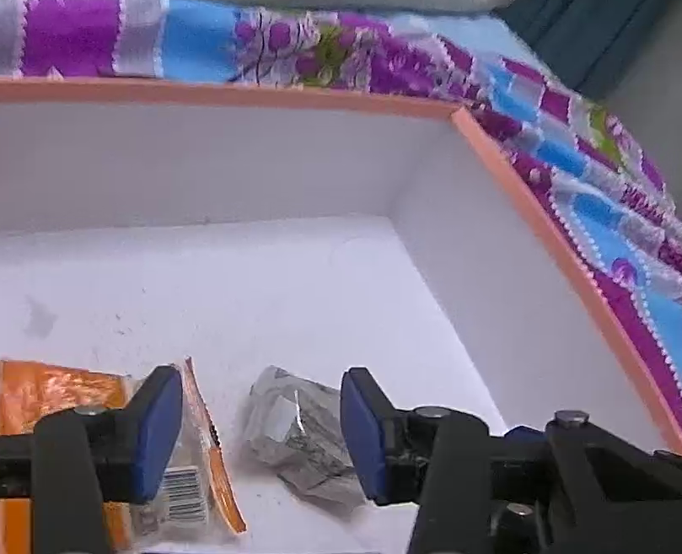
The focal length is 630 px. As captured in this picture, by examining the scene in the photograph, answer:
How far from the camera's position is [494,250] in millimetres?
426

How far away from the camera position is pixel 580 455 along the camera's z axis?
0.09 metres

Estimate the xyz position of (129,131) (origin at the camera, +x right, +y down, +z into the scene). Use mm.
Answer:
(-113, -78, 320)

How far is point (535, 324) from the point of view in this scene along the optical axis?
405 millimetres

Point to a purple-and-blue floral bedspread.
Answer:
(644,187)

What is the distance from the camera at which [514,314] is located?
41.9 centimetres

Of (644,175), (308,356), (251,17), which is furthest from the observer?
(644,175)

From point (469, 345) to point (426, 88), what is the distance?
0.944 feet

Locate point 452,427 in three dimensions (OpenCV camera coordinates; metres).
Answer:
(0.019, 0.025, 0.103)

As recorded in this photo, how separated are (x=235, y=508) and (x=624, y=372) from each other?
23.6cm

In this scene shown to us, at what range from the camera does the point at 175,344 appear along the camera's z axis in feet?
1.17

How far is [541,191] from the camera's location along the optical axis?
636 mm

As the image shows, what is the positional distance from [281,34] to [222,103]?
8.32 inches

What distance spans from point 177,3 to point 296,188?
190mm

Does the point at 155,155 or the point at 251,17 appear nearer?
the point at 155,155

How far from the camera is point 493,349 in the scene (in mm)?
438

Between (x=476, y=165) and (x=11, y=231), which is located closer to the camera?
(x=11, y=231)

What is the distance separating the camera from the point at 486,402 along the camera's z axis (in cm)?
43.8
